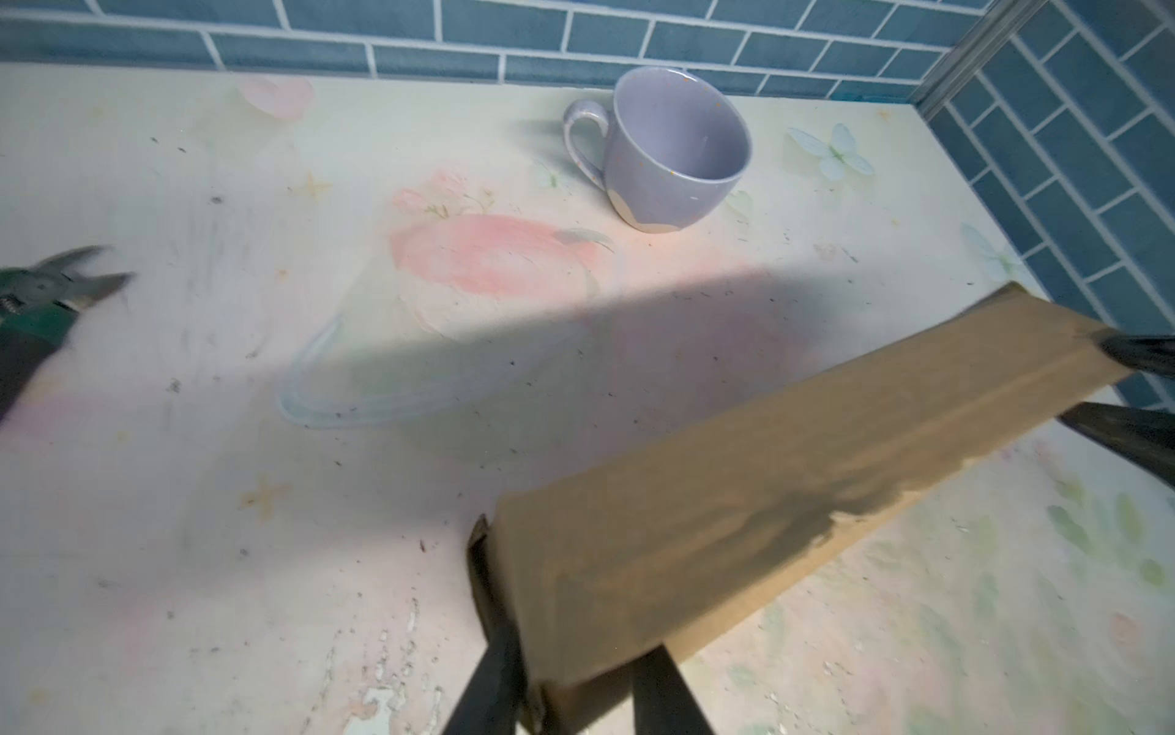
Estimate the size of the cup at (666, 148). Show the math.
Physical span ≈ 11.7 cm
Edges: (615, 88), (715, 206)
Span in pixels = √((715 - 615)² + (206 - 88)²) = 155 px
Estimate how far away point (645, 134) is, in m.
0.360
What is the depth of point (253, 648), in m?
0.209
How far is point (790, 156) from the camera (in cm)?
47.1
